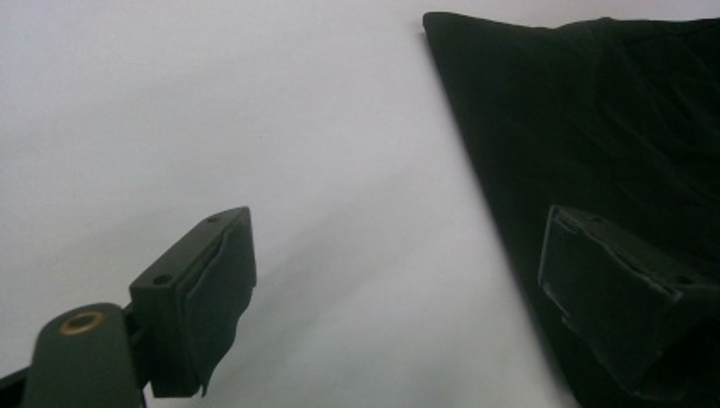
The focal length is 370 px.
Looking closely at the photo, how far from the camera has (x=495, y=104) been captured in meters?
0.192

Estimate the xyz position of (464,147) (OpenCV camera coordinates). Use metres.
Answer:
(0.051, -0.028, 0.182)

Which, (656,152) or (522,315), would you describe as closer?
(522,315)

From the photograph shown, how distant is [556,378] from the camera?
144mm

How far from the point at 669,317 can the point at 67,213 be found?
16.6cm

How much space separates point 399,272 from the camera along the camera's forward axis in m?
0.146

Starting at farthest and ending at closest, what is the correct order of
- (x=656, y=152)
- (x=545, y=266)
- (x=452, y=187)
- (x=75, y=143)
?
(x=656, y=152), (x=452, y=187), (x=75, y=143), (x=545, y=266)

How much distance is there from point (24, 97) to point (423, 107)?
0.166m

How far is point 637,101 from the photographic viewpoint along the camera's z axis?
0.721ft

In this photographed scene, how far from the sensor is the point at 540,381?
0.466ft

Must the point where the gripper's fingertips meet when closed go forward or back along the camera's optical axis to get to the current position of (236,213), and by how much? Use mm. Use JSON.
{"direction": "back", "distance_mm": 21}

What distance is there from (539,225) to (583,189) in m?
0.036

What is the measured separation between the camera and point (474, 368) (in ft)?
0.452

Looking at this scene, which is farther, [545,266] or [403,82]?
[403,82]

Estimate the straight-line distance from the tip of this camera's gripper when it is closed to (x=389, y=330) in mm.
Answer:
45

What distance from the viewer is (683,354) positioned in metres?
0.062

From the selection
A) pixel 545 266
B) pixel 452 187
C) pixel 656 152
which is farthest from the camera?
pixel 656 152

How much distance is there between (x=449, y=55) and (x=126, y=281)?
18.4cm

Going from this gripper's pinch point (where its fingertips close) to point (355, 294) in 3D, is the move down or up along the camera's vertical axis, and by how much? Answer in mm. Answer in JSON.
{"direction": "down", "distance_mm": 26}

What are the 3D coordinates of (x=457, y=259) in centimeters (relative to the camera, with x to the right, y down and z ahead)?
(4.1, 2.3, 15.5)

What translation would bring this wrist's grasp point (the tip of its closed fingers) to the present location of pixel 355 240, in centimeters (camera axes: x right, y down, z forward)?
(-1.1, 0.7, 3.4)

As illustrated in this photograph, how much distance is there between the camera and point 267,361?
122mm

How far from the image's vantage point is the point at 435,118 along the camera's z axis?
0.607ft

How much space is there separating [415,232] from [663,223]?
135 millimetres

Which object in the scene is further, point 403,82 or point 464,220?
point 403,82

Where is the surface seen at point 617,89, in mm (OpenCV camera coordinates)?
(154, -69, 219)

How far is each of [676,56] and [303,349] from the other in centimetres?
29.5
